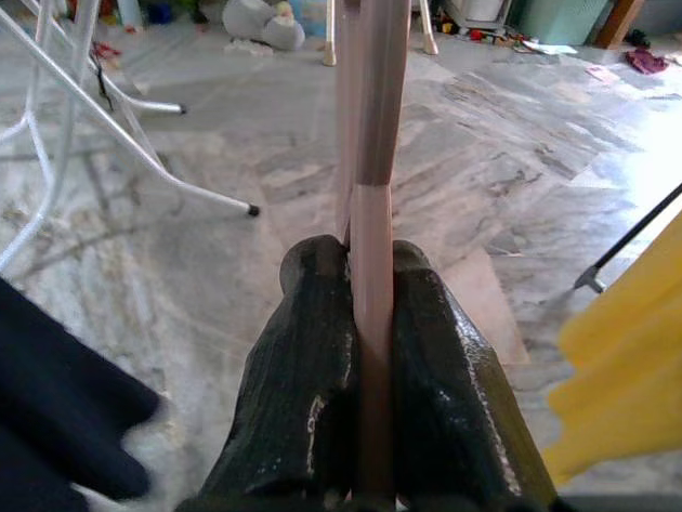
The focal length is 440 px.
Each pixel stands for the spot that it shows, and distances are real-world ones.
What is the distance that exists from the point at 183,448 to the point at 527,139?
4.630 ft

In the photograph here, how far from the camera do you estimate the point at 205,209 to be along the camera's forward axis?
1.112 metres

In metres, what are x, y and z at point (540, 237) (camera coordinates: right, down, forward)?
(0.540, -0.049, 1.192)

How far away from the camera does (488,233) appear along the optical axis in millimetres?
1175

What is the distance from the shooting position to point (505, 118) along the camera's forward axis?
5.276 ft

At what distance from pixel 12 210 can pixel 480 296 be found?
110.4 centimetres

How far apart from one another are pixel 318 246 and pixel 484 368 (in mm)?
36

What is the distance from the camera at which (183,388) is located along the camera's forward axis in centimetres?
81.2

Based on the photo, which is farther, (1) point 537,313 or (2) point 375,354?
(1) point 537,313

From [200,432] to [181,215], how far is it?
21.21 inches

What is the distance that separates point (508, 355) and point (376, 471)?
3.115 ft

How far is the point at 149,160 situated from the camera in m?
0.931

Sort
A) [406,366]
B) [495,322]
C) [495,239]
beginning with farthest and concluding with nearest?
[495,239] → [495,322] → [406,366]

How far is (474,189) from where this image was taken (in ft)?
4.255

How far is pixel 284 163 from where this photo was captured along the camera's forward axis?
4.176 feet

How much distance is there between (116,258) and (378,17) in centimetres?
104.8

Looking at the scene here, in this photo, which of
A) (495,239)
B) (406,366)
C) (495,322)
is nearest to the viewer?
(406,366)

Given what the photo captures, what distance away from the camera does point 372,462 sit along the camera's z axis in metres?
0.064

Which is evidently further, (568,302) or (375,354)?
(568,302)

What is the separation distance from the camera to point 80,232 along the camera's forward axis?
101.8cm

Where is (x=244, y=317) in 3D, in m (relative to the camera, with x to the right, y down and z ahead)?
(-0.200, 0.128, 0.917)

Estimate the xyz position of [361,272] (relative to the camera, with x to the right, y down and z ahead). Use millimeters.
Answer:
(3, 3, 70)
